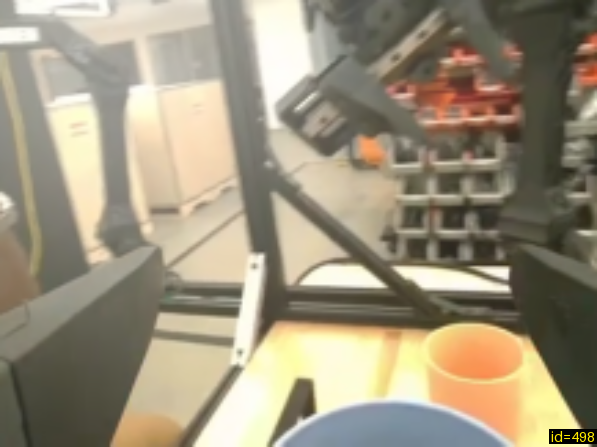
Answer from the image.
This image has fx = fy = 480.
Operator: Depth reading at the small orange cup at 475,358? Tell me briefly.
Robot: I'd say 39.0 cm.
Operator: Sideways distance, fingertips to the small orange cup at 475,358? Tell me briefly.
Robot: Estimate: 14.3 cm right.
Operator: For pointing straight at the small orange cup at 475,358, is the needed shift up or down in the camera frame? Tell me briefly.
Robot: Down, in the image.
